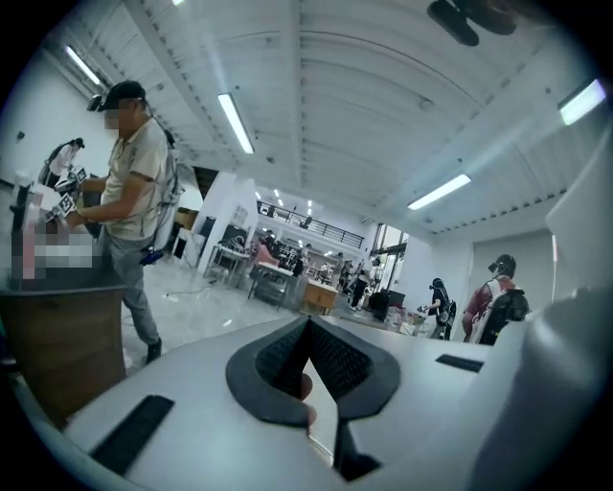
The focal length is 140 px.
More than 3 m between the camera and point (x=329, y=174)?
no
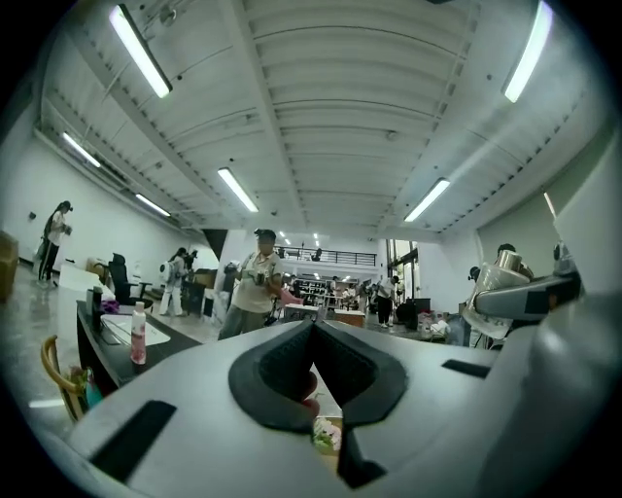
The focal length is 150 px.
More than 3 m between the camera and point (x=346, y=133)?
no
